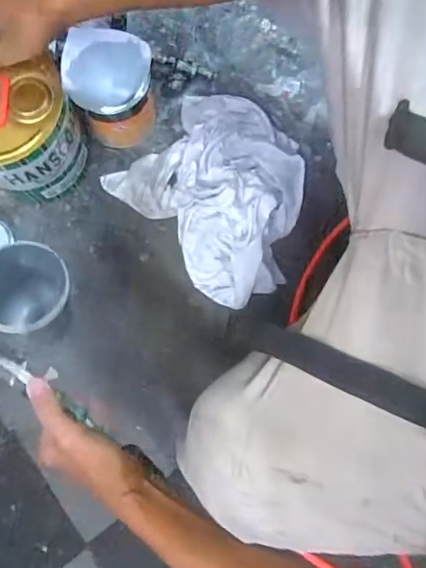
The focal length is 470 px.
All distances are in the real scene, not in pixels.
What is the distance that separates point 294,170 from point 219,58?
23.8 cm

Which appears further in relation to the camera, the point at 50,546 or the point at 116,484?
the point at 50,546

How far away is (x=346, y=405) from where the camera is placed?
350 millimetres

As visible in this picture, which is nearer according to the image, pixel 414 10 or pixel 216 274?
pixel 414 10

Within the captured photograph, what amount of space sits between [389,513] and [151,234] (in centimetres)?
46.0

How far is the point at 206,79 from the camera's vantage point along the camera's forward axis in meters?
0.71

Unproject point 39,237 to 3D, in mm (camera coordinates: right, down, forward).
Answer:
(-274, -74, 701)

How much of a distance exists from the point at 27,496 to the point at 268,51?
30.02 inches

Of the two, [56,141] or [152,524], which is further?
[56,141]

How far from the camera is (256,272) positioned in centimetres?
67.4

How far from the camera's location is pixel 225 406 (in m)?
0.36

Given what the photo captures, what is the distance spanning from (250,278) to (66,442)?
0.35 metres

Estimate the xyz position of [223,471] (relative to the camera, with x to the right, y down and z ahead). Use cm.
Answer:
(0.3, 12.5, 34.4)

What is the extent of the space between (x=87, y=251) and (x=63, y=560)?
42.1 centimetres

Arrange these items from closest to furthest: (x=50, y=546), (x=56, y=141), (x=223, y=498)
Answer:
(x=223, y=498), (x=56, y=141), (x=50, y=546)

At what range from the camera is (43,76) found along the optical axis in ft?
1.67

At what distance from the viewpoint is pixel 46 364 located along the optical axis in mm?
677

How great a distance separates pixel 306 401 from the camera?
0.35 metres

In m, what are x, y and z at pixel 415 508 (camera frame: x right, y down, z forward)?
(0.129, 0.144, 0.353)

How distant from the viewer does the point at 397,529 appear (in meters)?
0.36

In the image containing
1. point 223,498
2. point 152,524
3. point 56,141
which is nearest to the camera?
point 223,498

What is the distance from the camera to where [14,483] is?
2.186 ft

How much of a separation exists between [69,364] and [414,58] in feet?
1.85
